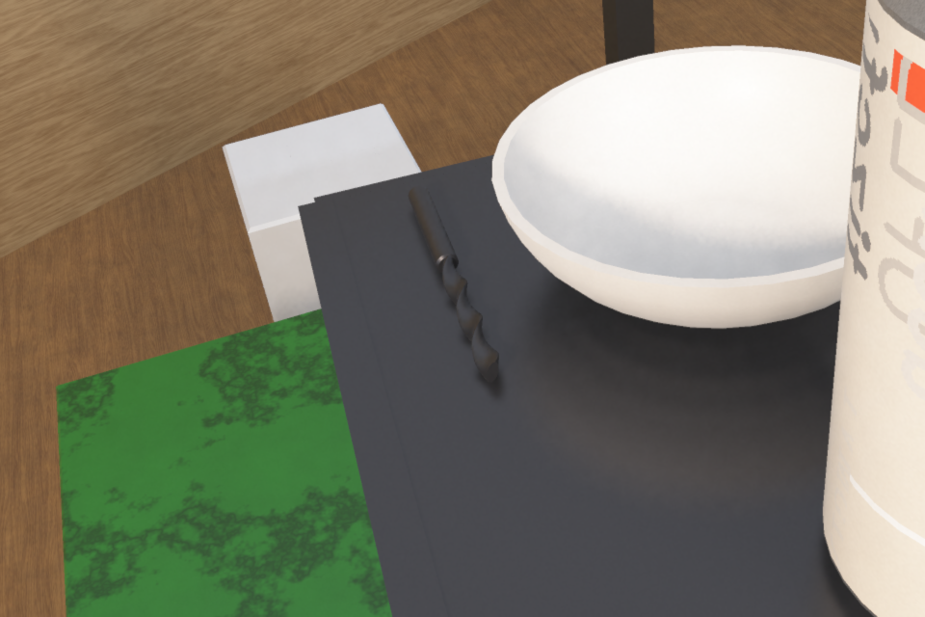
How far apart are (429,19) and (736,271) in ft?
9.608

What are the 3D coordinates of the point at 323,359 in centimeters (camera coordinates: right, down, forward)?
(-9.4, 3.4, 79.1)

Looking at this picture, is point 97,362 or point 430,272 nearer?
point 430,272

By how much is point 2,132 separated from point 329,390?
1931 millimetres

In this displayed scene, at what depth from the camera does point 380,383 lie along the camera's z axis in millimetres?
289

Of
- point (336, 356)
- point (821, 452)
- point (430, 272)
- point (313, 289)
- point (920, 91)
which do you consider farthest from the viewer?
point (313, 289)

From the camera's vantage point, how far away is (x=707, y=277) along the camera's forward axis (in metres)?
0.299

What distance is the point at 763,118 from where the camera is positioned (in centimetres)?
33.2

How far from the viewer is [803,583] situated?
0.228m

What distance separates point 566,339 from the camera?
294 mm

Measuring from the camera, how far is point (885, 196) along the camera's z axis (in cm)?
16.8

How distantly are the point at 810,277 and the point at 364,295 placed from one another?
0.122 meters

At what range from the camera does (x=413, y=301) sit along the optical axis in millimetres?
314

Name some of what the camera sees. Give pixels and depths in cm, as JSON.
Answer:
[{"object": "bowl", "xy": [690, 183], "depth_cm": 33.3}]

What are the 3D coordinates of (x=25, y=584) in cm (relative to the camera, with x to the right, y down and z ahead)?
(-66.9, 42.3, 180.5)

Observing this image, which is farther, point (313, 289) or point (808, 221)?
point (313, 289)

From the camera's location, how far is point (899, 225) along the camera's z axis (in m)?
0.167

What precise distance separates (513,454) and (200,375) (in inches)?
22.13
